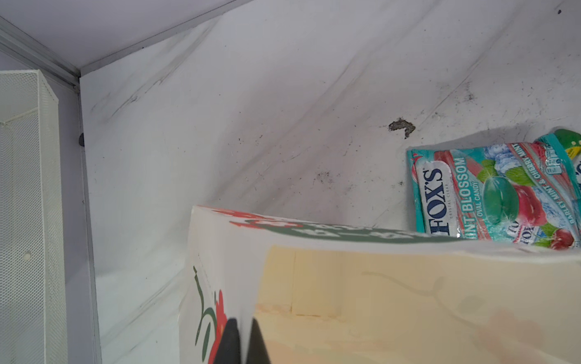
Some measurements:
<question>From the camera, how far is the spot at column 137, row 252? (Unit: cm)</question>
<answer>~42.8 centimetres</answer>
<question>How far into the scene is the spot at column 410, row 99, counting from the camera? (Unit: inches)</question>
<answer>~16.5 inches</answer>
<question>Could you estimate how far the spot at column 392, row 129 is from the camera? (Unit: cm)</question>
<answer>~41.4 centimetres</answer>
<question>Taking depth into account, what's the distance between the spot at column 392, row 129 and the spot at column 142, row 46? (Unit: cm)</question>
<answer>~46.2 centimetres</answer>
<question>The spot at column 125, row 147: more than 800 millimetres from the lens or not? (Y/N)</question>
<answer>N</answer>
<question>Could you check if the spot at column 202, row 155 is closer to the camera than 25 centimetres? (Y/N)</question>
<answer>N</answer>
